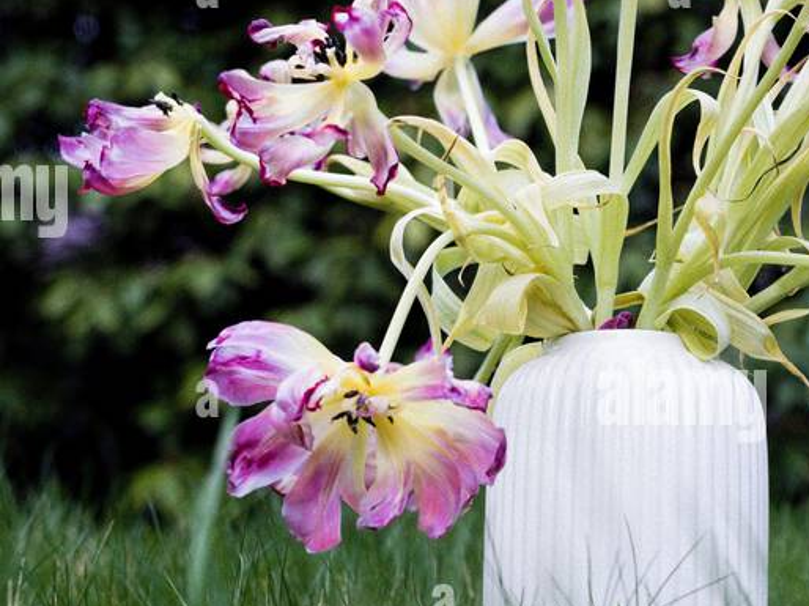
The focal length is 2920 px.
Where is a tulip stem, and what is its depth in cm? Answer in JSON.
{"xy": [627, 36], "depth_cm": 134.6}
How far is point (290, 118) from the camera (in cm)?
125.1
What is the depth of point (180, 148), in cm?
128.4
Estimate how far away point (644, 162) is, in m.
1.352
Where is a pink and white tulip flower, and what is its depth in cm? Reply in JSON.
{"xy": [353, 433], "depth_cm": 119.4}
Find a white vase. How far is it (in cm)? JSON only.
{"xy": [633, 535], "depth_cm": 126.3}
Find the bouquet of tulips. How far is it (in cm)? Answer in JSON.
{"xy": [735, 109], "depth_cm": 131.4}
